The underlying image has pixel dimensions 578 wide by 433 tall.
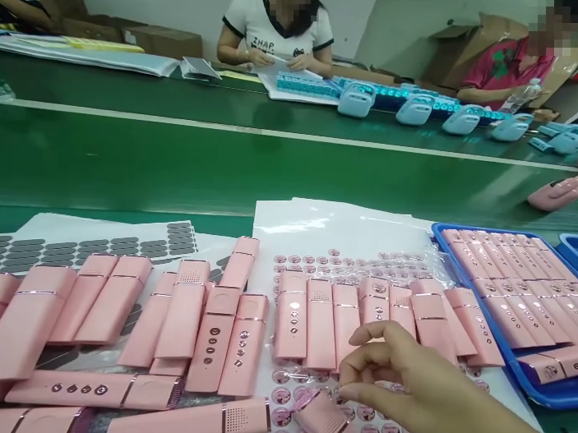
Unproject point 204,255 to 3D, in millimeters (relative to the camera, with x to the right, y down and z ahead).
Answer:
(-115, 72, 345)

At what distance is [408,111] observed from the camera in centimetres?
96.4

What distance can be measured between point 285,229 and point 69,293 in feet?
0.878

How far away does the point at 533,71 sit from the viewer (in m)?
1.376

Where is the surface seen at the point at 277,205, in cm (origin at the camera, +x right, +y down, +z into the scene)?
(-1.9, -2.2, 44.7)

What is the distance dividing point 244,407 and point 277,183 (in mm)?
1372

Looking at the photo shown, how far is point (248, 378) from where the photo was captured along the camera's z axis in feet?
0.658

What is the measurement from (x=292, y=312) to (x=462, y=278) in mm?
266

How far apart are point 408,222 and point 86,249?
19.20 inches

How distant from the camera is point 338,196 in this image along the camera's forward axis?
185.4 centimetres

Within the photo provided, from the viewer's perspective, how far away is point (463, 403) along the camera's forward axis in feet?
0.394

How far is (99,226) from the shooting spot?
35.2 centimetres

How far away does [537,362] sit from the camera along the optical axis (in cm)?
25.0

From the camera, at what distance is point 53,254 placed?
12.10 inches

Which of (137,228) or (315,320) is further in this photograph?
(137,228)

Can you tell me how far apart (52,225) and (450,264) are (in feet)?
1.827

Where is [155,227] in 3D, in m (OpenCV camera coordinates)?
(-0.188, 0.023, 0.366)

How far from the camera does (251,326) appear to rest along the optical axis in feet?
0.784

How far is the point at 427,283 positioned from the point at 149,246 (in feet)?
1.212
